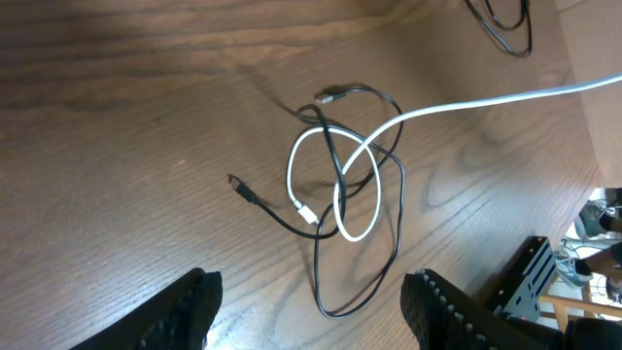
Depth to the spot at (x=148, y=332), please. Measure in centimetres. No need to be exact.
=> 6
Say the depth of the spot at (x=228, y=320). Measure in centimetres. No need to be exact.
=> 25
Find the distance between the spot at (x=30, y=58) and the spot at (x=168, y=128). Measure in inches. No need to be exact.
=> 3
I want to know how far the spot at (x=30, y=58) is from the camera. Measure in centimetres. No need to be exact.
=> 19
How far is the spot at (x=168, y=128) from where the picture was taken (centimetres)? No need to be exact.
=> 23
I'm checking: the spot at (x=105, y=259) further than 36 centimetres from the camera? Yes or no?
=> No.
